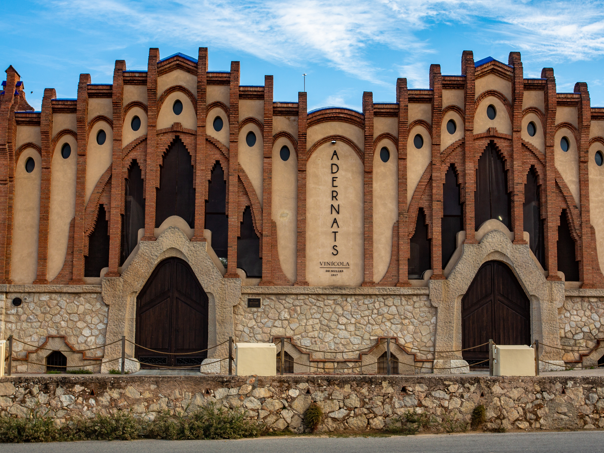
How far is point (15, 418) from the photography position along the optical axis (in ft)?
39.2

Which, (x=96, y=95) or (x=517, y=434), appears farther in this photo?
(x=96, y=95)

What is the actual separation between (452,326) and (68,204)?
12.0 m

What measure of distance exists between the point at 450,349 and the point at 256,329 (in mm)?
5716

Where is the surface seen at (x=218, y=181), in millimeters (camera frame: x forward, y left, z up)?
(18237, 2551, 1380)

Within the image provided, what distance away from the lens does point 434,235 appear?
58.0 ft

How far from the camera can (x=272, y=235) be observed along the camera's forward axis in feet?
58.0

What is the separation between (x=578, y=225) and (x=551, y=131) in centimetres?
307

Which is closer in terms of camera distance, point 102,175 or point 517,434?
point 517,434

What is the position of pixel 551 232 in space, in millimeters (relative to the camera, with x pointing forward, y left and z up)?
(17830, -7686, -195)

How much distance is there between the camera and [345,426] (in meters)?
12.3

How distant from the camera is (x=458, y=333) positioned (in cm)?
1725

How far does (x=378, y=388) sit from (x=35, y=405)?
7.02 meters

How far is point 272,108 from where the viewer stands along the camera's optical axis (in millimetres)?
17851

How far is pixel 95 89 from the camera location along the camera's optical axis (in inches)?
715

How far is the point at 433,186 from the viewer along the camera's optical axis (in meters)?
17.9

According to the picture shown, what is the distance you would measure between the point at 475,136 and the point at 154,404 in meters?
12.3

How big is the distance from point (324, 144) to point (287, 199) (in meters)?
2.08

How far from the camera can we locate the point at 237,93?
17839 mm

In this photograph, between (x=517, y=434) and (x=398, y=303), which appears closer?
(x=517, y=434)

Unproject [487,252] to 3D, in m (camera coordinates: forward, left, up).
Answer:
(17.60, -5.63, -0.78)
